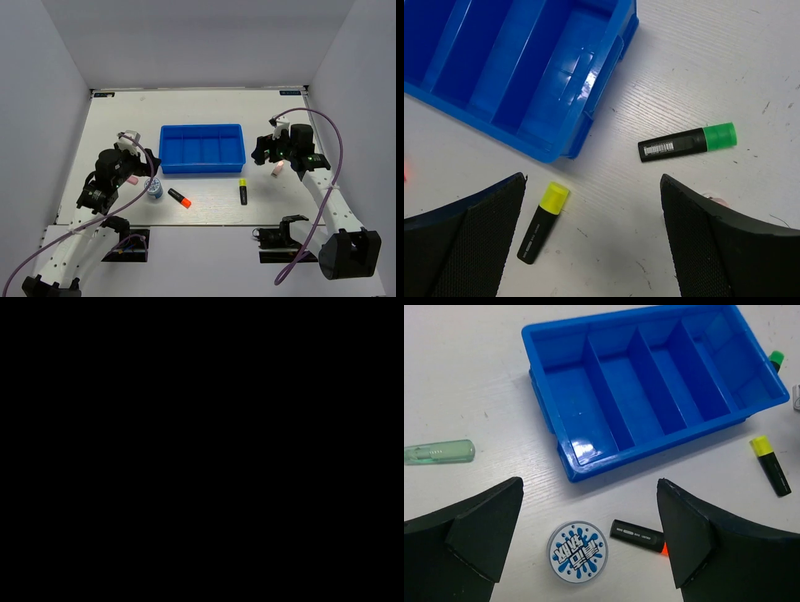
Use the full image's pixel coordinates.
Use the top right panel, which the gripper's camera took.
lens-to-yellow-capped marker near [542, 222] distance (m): 0.29
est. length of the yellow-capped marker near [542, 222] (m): 0.11
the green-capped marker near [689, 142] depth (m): 0.26
